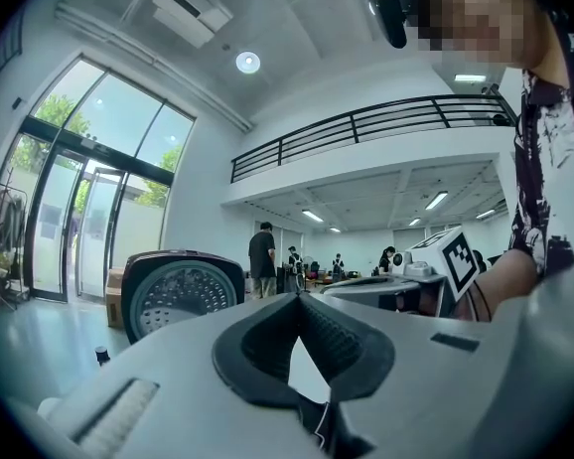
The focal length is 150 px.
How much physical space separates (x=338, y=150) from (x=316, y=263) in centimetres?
478.8

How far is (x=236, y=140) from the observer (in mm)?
3922

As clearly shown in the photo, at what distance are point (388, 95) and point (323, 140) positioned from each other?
1593 mm

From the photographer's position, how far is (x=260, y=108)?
3.554 m

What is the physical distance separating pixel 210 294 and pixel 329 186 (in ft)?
9.933

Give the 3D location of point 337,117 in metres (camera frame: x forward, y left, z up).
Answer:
(2.291, -0.924, 2.081)

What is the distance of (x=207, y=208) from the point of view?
3.228m

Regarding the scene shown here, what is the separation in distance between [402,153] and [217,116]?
4512mm

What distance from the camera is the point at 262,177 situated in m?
2.876

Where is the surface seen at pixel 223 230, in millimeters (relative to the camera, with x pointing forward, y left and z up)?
(3561, 1549, -47)

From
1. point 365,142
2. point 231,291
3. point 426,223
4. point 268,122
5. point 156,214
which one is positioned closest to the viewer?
point 231,291

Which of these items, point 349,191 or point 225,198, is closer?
point 349,191

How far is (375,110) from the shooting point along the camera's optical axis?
6.410 ft

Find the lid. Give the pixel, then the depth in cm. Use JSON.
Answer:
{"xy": [177, 301], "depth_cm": 25.3}

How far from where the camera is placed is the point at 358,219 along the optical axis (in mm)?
5008

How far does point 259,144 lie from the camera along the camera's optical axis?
11.488 feet

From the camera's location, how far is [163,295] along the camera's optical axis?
0.757ft

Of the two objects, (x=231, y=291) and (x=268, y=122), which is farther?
(x=268, y=122)
